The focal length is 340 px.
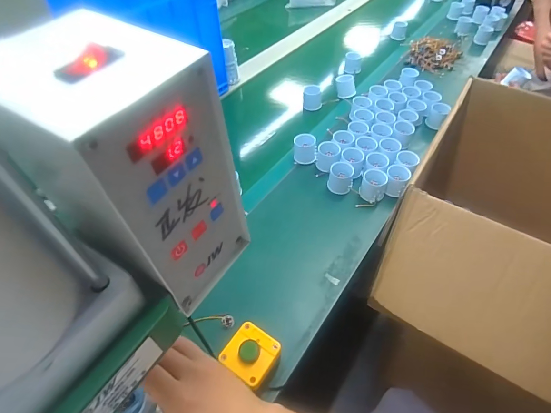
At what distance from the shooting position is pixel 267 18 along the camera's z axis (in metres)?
1.61

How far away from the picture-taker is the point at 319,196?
2.519 ft

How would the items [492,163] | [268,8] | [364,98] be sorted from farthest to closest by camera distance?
1. [268,8]
2. [492,163]
3. [364,98]

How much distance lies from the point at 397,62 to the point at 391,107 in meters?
0.39

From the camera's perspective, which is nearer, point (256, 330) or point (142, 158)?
point (142, 158)

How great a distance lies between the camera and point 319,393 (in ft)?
3.93

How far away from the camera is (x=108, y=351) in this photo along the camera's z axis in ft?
0.72

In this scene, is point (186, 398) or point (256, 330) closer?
point (186, 398)

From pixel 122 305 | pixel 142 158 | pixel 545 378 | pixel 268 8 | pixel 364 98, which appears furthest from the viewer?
pixel 268 8

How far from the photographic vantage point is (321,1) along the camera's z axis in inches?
61.90

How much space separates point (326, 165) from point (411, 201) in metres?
0.29

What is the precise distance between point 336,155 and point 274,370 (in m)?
0.47

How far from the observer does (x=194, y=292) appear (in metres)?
0.28

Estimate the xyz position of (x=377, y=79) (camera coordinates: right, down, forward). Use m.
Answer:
(0.346, -0.429, 1.118)

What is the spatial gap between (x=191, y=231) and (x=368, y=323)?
1134 mm

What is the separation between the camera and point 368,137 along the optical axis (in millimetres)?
823

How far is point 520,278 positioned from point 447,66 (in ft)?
2.94

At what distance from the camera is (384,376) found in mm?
1195

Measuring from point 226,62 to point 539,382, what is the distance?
1.04m

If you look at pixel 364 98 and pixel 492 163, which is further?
pixel 492 163

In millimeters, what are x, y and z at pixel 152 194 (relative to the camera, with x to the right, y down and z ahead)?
(-67, -7, 198)

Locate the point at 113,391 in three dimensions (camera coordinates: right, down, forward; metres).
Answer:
(-0.096, 0.111, 0.222)

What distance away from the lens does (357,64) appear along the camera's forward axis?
1.12 meters
